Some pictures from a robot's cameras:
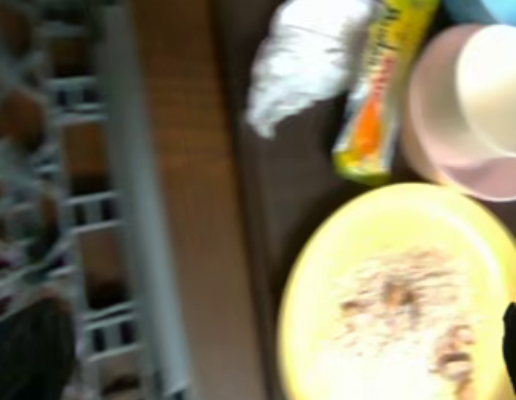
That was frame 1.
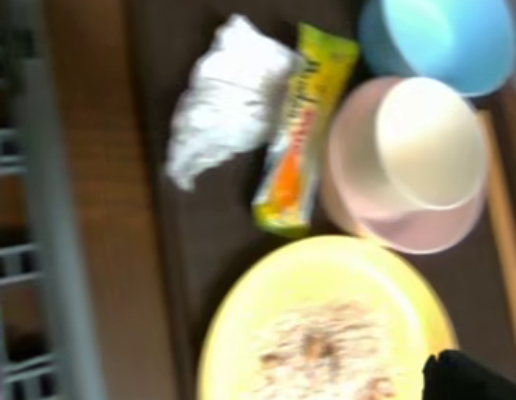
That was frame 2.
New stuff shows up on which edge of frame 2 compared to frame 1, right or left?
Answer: Right.
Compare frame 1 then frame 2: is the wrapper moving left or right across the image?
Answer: Left.
